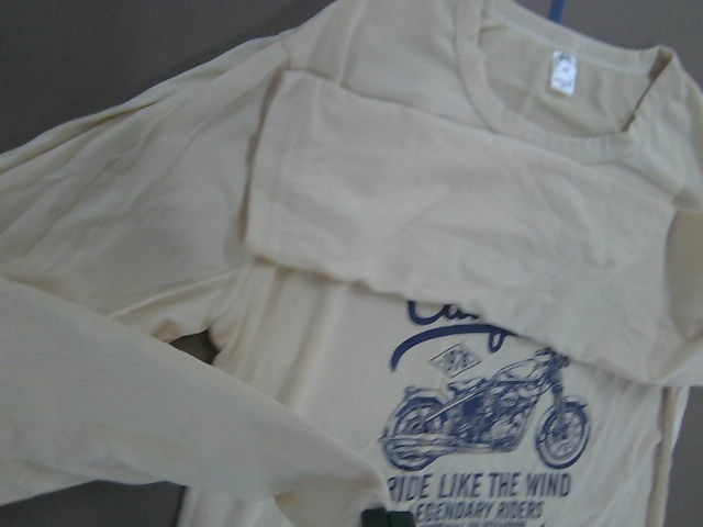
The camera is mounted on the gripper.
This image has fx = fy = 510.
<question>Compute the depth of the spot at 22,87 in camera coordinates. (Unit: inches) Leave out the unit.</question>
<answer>9.6</answer>
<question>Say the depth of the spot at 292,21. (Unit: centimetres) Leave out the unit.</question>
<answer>28.0</answer>
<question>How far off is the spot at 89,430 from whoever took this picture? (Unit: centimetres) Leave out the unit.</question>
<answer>22.2</answer>
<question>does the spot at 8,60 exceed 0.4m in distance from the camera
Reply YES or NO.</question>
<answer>NO</answer>
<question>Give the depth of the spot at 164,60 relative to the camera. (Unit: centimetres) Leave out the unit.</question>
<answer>26.3</answer>
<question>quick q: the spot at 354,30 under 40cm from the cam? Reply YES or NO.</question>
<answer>YES</answer>
